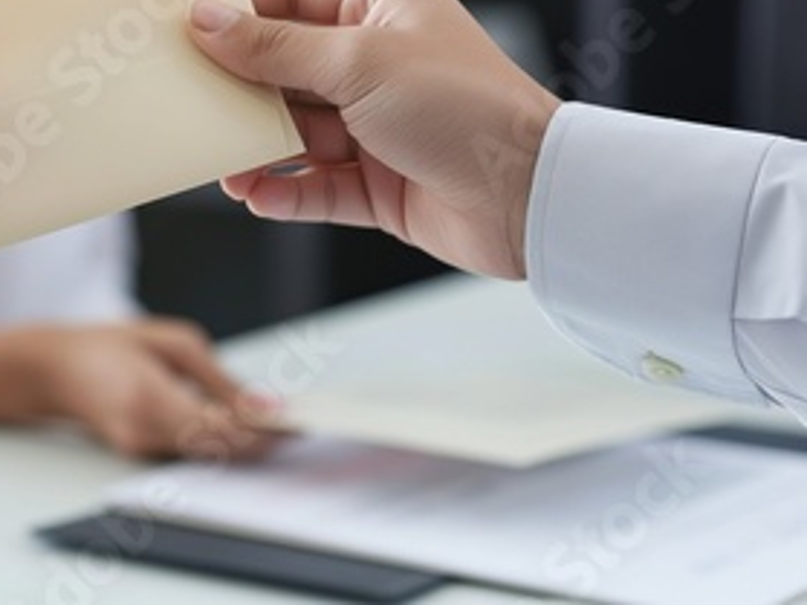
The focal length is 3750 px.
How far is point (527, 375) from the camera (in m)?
1.712
